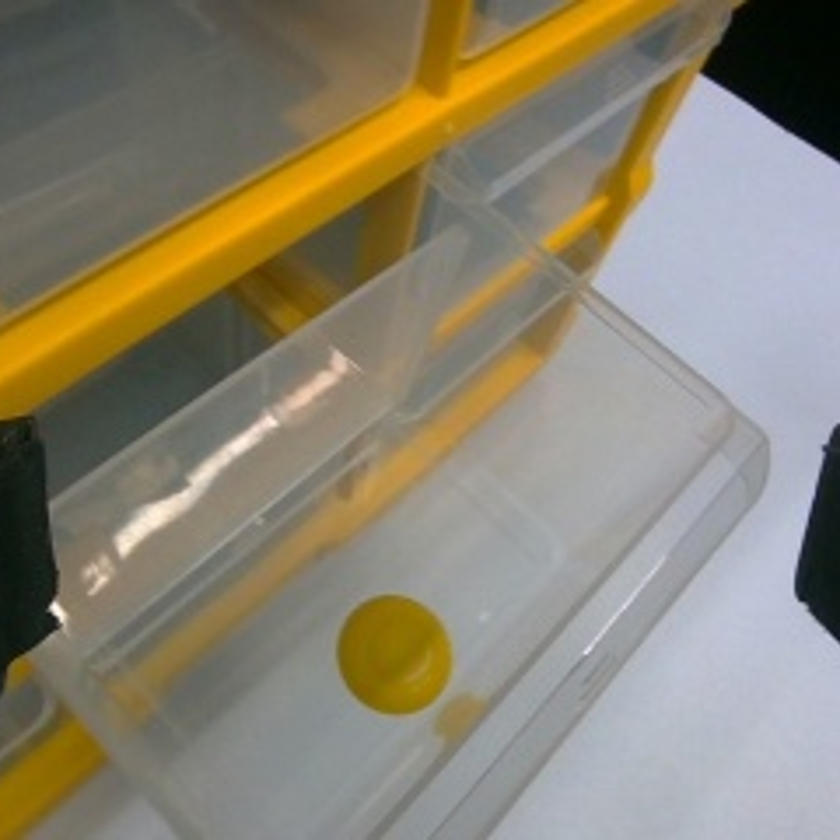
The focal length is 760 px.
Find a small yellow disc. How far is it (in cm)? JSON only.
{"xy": [393, 638], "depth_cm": 18.6}
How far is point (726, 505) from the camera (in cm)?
13.6
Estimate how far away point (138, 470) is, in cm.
13.1
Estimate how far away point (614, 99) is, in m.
0.191
